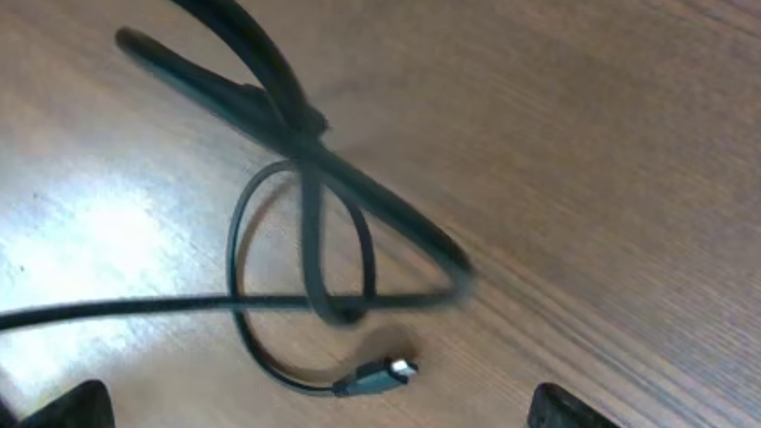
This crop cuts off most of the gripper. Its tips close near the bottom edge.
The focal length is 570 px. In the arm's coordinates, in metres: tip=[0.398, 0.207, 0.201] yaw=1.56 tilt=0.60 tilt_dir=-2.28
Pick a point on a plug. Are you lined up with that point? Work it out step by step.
Plug: pixel (379, 376)
Where the gripper would land, going straight down: (516, 267)
Offset right in the picture ~ -0.070 m
Offset up in the picture ~ -0.066 m
Picture right, in the arm's axes = (cos(yaw), sin(yaw)) = (cos(1.56), sin(1.56)) = (0.011, 1.000)
Picture up, in the arm's axes = (-sin(yaw), cos(yaw)) = (-1.000, 0.011)
Move = offset right * picture right + offset up * picture up = -0.070 * (0.011, 1.000) + (-0.066) * (-1.000, 0.011) = (0.065, -0.071) m
New position = tip + move = (0.398, 0.207) + (0.065, -0.071) = (0.463, 0.136) m
Length of the move = sqrt(0.065**2 + (-0.071)**2) = 0.096 m
Lined up (within 0.02 m)? 0.096 >= 0.02, so no
